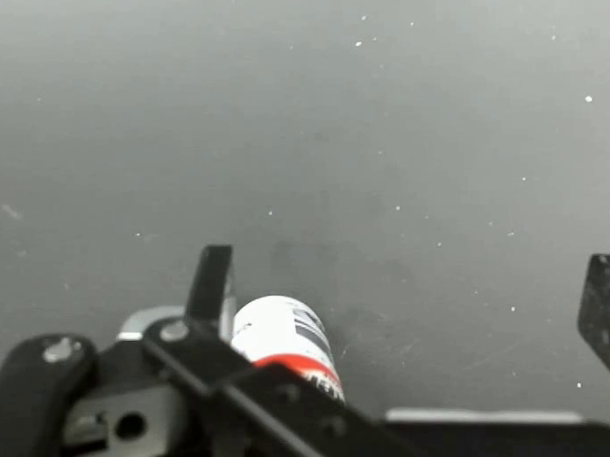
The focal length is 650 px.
Compared with the spot at (207, 406), the can seen at (287, 331) is farther from the lens by 18.7 cm.
The distance between the camera and the spot at (269, 69) comes out to 32.0 cm.
The camera is separated from the spot at (34, 173) by 32.2 cm.
The spot at (415, 42) sits 32.2 cm from the camera.
The distance from the can seen at (287, 331) to the spot at (269, 69) is 13.0 cm.
